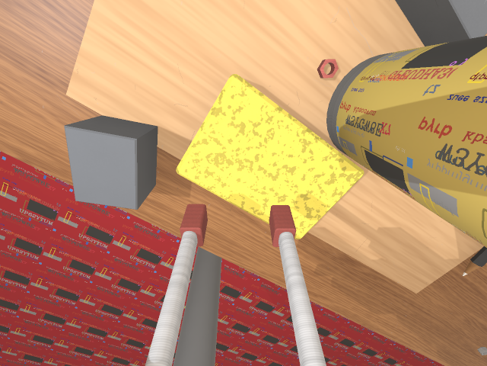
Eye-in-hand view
[request] Check whether the nut at [482, 351] sits less than 90 centimetres away from the jaw tips. Yes or no?
[reply] Yes
[request] How far should I advance the hand so its fingertips are level with the block at [112, 161]?
[reply] 2 centimetres
[request] Along the approach vector, what's the offset from the TCP to the sponge at [265, 158]?
[reply] 3 centimetres
[request] Does the block at [112, 161] lie left or right of the jaws?
[reply] Left
[request] How far left/right must the TCP travel to sit in line with the nut at [332, 70]?
[reply] Right 6 centimetres
[request] remaining gripper advance to the nut at [332, 70]?
[reply] 6 centimetres
[request] Tell me how far the end effector's fingertips are from point [121, 136].
[reply] 7 centimetres
[request] Is the sponge at [265, 158] leftwards compared to the claw? Yes or no?
[reply] No
